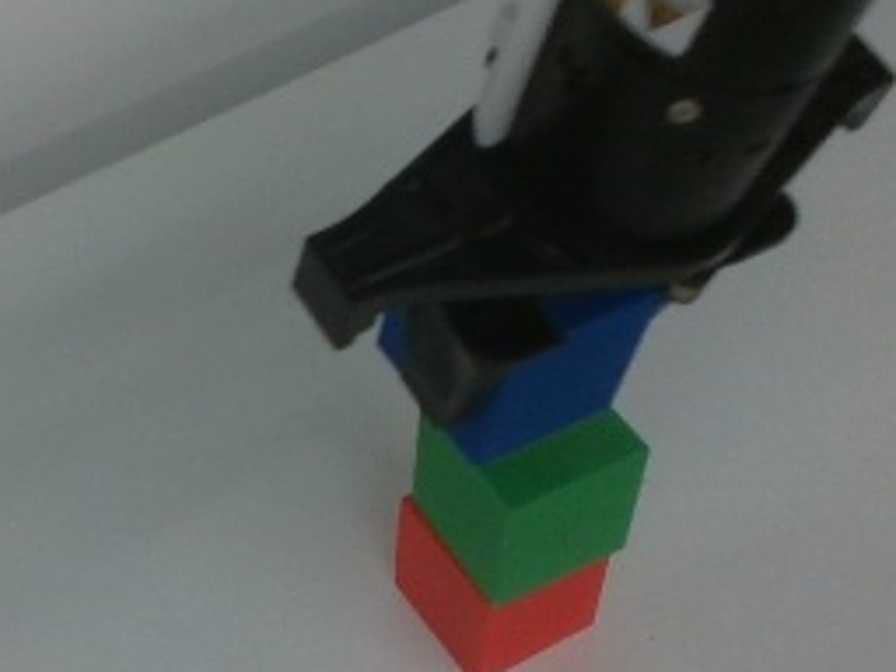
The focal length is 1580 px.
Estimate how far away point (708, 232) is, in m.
0.369
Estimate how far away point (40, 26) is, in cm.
70.9
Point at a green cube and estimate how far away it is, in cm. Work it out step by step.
Location: (530, 512)
Endpoints: (429, 516), (635, 504)
Size in pixels = √((635 - 429)² + (516 - 504)²) = 206 px
Physical size ≈ 6.2 cm
Depth = focal length × physical size / size in pixels = 1580 × 6.2 / 206 = 47.6 cm
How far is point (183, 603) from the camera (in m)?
0.548
